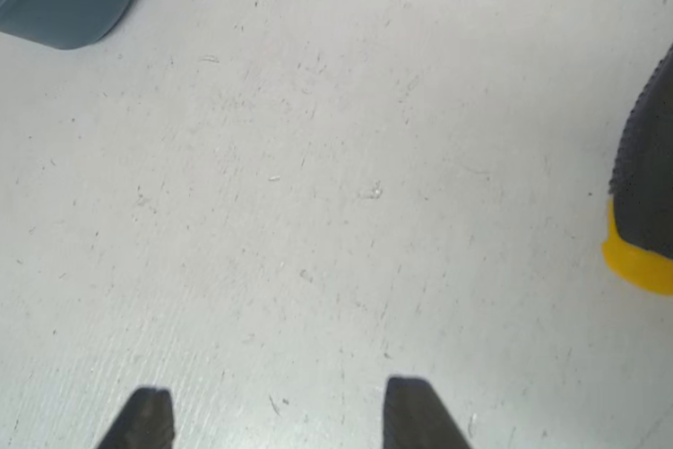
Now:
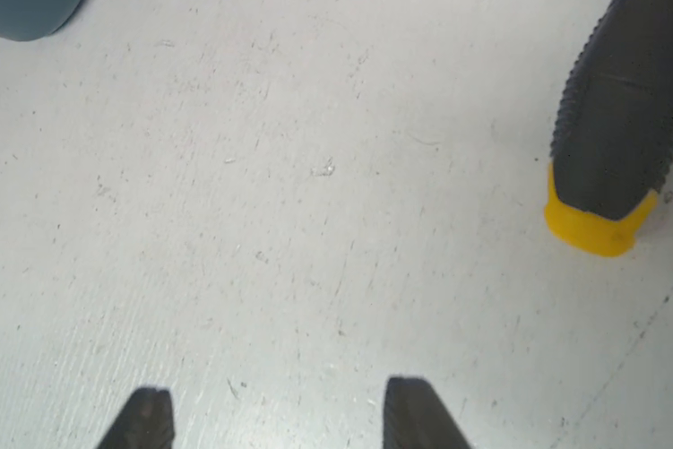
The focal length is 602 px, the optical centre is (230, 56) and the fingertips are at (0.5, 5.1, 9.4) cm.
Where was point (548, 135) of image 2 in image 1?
[606, 172]
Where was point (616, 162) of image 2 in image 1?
out of view
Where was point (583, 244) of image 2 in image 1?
[642, 281]
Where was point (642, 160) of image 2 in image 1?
out of view
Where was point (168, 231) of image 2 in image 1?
[209, 245]
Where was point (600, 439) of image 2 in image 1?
out of view
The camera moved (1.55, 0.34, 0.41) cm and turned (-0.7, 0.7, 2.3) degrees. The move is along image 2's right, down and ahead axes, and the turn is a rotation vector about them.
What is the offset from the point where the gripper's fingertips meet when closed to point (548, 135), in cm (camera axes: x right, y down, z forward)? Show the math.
Same point in image 1: (606, 172)
Lens distortion: small
Corrected for the turn = (606, 172) rotated by (0.7, -0.7, -2.3) degrees = (599, 149)
Disparity in x = 599 − 548 = 51 px
Pixels from centre = 599 − 230 = 369 px
Depth = (focal length × move right − pixels from centre × move ahead) ÷ disparity = (602 × 1.55 − 369 × 0.41) ÷ 51 = (933.1 − 151.29) ÷ 51 = 781.81 ÷ 51 = 15.3 cm
Right of the camera = (x − centre x) × depth ÷ focal length = (548 − 230) × 15.3 ÷ 602 = 8.1 cm
Down from the camera = (y − centre y) × depth ÷ focal length = (135 − 56) × 15.3 ÷ 602 = 2.0 cm
Offset = (right, down, depth) − fingertips = (8.1, 2.0, 15.3) − (0.5, 5.1, 9.4) = (7.6, -3.1, 5.9) cm
Between the fingers? no
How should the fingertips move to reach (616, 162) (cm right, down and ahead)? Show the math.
Same point in image 1: out of view, so can't triangulate
Depth by eye ≈ 13.2 cm
Right of the camera = (x − centre x) × depth ÷ focal length = (616 − 230) × 13.2 ÷ 602 = 8.5 cm
Down from the camera = (y − centre y) × depth ÷ focal length = (162 − 56) × 13.2 ÷ 602 = 2.3 cm
Offset = (right, down, depth) − fingertips = (8.5, 2.3, 13.2) − (0.5, 5.1, 9.4) = (8.0, -2.8, 3.8) cm
Between the fingers? no
